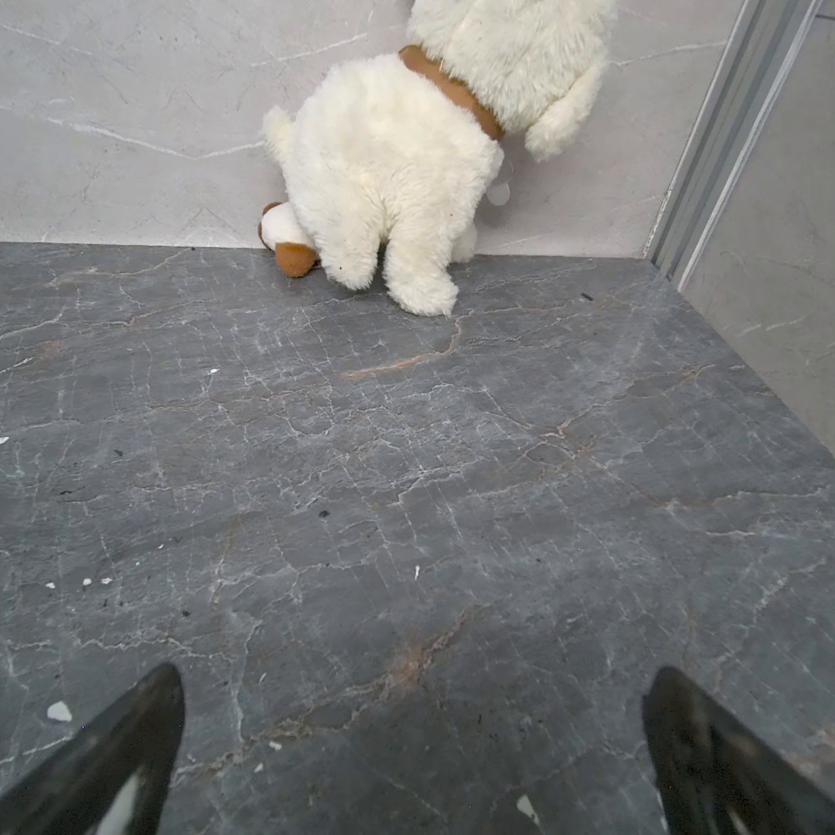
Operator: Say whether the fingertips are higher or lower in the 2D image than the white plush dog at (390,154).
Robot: Lower.
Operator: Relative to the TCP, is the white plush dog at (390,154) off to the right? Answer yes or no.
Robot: No.
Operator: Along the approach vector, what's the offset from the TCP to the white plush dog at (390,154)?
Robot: 26.6 centimeters.
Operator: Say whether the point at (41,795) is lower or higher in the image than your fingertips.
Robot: Lower.
